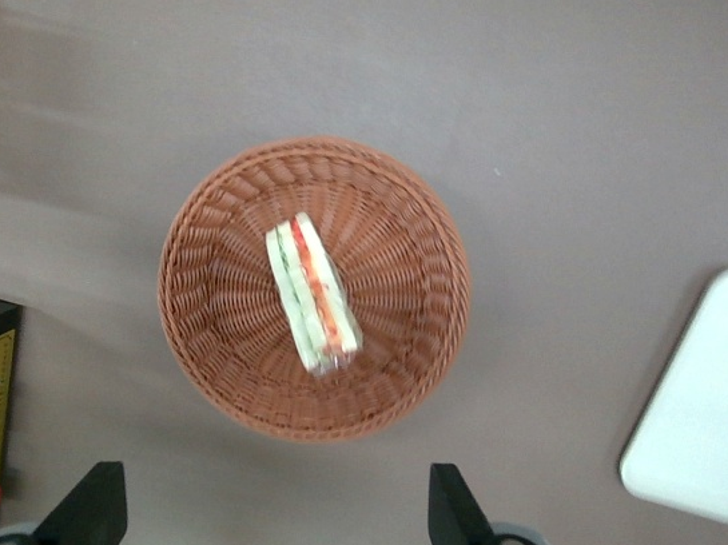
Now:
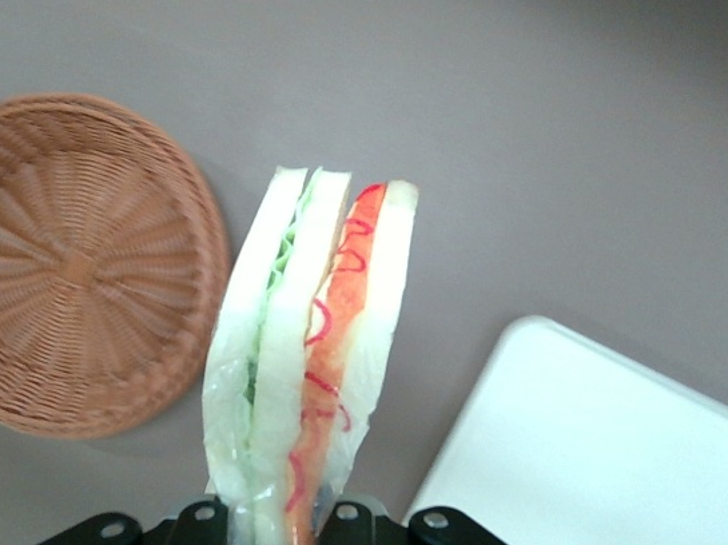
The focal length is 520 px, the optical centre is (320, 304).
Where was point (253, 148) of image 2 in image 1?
[458, 152]
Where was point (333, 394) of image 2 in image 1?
out of view
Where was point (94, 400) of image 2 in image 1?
[344, 401]
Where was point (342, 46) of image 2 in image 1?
[538, 37]
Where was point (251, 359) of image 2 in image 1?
out of view
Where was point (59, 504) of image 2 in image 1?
[313, 487]
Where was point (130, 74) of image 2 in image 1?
[331, 98]
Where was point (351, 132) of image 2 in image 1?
[553, 122]
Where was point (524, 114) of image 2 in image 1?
[726, 75]
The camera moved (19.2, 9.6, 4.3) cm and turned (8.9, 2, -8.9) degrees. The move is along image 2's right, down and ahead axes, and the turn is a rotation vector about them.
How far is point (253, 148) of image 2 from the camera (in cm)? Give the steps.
In image 1: (458, 152)
Lens distortion: small
Without the rotation = (458, 152) rotated by (-8.9, -2, 8.9) degrees = (450, 258)
Disparity in x = 450 - 253 = 197 px
Pixels from centre = 450 - 320 = 130 px
Depth = (focal length * move right - pixels from centre * move ahead) / disparity = (520 * 19.2 - 130 * 4.3) / 197 = (9984 - 559) / 197 = 9425 / 197 = 47.8 cm
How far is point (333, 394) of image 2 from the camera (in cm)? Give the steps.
In image 1: out of view, so can't triangulate
Depth by eye ≈ 13.3 cm
